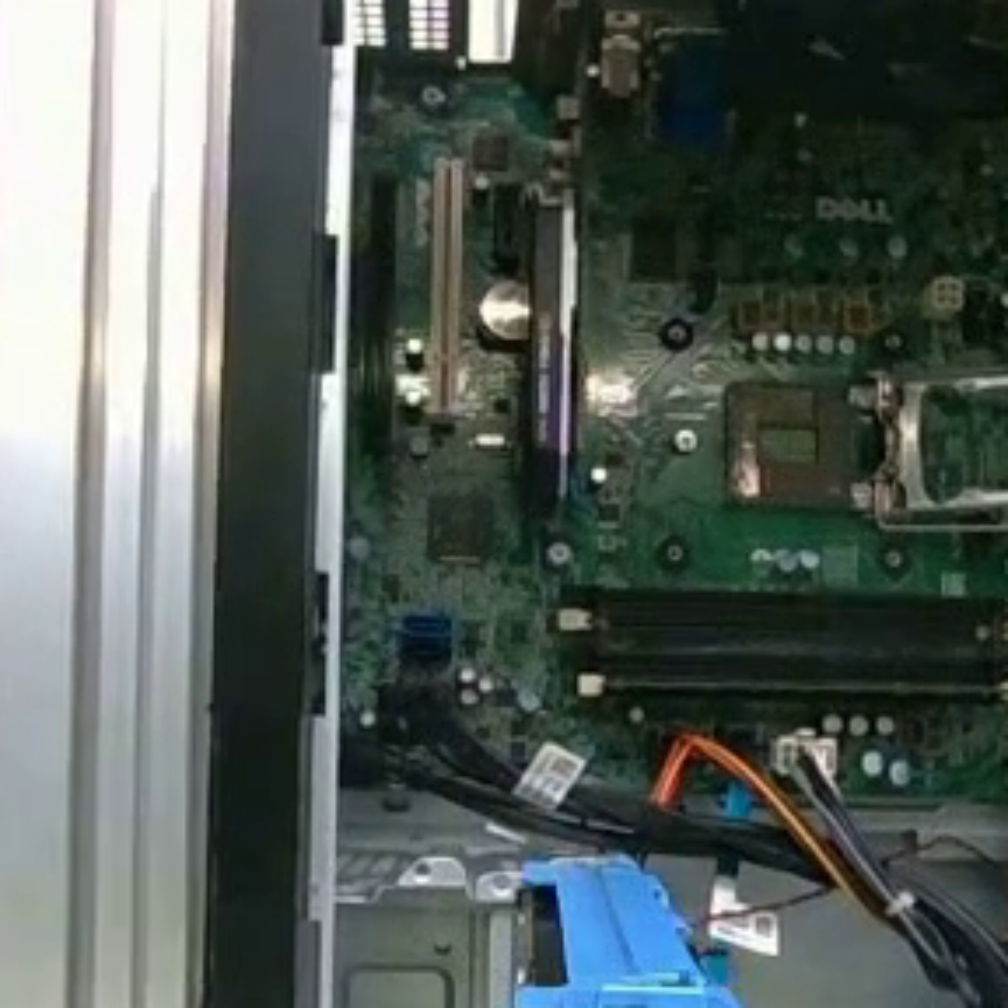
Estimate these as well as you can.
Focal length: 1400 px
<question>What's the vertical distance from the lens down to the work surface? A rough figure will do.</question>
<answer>47 centimeters.</answer>
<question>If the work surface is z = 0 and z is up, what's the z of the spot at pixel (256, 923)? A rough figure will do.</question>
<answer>17 centimeters.</answer>
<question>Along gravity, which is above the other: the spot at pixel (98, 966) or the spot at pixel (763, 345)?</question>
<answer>The spot at pixel (763, 345).</answer>
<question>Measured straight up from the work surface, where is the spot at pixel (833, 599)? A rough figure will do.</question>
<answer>2 centimeters.</answer>
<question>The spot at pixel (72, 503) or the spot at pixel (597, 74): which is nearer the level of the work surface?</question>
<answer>The spot at pixel (72, 503).</answer>
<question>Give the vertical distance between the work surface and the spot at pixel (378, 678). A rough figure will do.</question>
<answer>2 centimeters.</answer>
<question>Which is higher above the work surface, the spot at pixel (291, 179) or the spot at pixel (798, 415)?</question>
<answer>The spot at pixel (291, 179).</answer>
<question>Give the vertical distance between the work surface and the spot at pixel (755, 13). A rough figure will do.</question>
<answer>12 centimeters.</answer>
